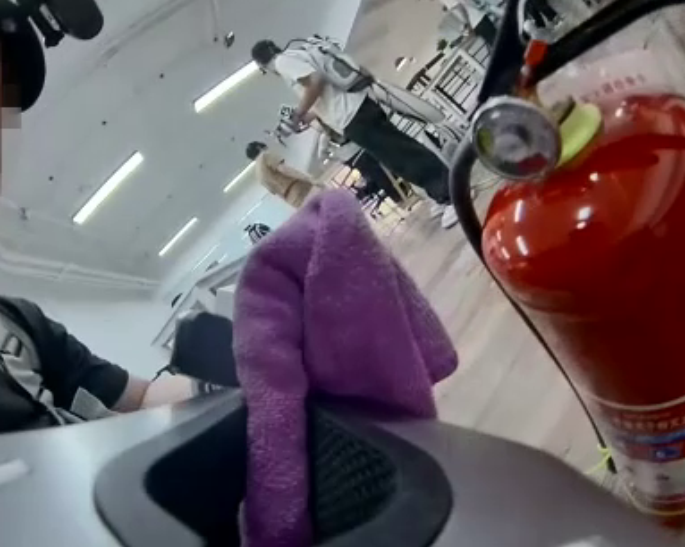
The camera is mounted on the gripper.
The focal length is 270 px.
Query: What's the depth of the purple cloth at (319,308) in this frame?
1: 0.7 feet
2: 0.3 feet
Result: 2
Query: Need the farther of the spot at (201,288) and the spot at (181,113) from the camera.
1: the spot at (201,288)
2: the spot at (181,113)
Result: 2
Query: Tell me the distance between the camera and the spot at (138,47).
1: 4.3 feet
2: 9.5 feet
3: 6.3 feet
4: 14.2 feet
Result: 3
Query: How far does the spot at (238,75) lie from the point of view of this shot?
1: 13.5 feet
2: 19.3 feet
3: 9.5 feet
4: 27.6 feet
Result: 3
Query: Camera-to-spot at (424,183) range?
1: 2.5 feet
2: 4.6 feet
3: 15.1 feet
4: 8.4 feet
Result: 2
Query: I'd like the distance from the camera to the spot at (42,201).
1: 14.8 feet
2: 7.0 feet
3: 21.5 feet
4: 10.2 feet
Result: 2
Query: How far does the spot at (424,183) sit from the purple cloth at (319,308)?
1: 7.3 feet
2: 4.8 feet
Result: 2
